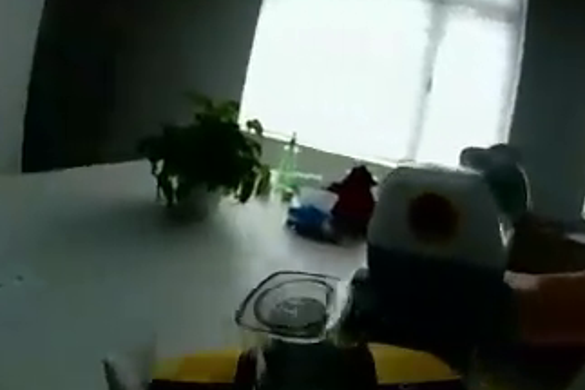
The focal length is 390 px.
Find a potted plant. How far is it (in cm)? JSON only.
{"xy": [207, 158], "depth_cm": 102.1}
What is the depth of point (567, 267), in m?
1.799
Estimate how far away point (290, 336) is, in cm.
9.8
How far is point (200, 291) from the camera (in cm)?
68.3
